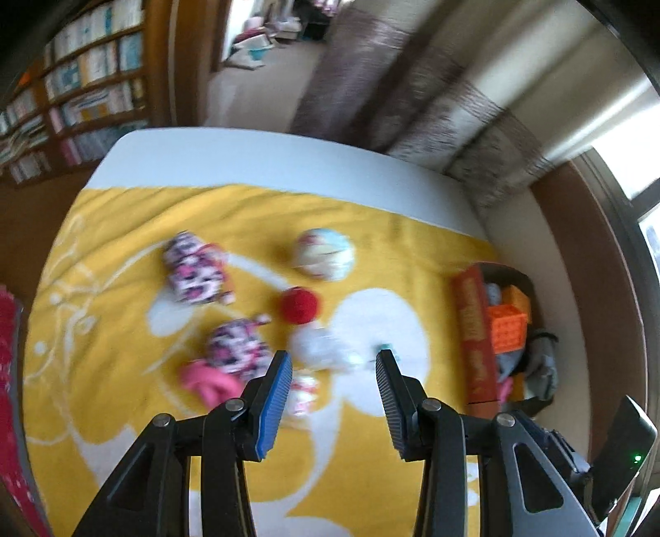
[request] From where this photo was taken, how far away is the spot at pixel (315,243)? Roughly is fine. Reply in plain English.
[reply] The spot at pixel (315,243) sits about 25 cm away.
[request] The spot at pixel (286,353) vs the spot at pixel (261,246), which is nearer the lens? Reply in plain English.
[reply] The spot at pixel (286,353), I think.
[request] What's the extra depth of the spot at pixel (430,243) beyond the spot at pixel (242,372)? Roughly is fine. Reply in plain English.
[reply] Close to 18 cm.
[request] What distance is there between the spot at pixel (430,243) and the spot at pixel (286,353)? Roughly is fine. Reply in plain English.
[reply] Approximately 34 cm.
[request] What depth would a depth sensor at the camera report for the spot at pixel (419,374)? Roughly is fine. Reply in plain English.
[reply] Looks like 29 cm.
